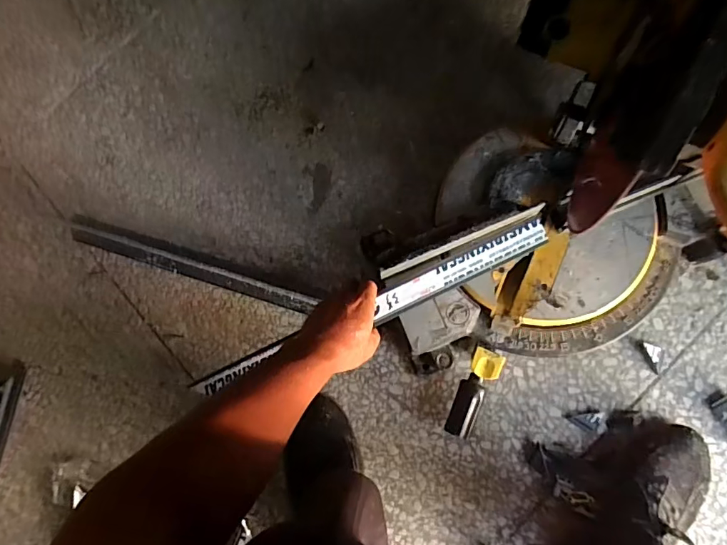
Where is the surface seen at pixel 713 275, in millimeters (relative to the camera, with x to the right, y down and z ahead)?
(474, 4, 643)

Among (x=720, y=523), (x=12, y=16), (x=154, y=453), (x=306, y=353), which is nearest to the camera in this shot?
(x=154, y=453)

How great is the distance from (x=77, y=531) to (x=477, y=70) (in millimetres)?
730

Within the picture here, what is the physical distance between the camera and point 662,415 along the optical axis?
624 millimetres

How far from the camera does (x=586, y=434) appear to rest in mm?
630

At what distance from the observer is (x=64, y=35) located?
757 millimetres

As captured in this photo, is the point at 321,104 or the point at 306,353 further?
the point at 321,104

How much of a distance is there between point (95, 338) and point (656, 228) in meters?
0.775

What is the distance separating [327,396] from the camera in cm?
66.9

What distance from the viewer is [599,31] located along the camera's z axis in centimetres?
50.5

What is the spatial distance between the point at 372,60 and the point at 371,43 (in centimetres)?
2.9

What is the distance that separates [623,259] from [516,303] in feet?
0.465

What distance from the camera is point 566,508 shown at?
606 mm

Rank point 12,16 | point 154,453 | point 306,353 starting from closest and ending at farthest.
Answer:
point 154,453 → point 306,353 → point 12,16

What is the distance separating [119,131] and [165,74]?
0.379 ft

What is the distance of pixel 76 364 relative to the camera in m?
0.683

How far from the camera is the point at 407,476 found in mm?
645

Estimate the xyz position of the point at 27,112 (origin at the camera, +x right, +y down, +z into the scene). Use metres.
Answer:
(-0.513, -0.244, 0.730)

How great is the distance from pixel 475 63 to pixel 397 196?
9.51 inches

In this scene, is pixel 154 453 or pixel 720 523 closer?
pixel 154 453

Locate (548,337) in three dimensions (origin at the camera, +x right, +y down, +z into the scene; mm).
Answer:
(235, 82, 605)

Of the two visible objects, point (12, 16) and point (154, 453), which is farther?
point (12, 16)

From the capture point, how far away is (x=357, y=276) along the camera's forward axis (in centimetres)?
70.5
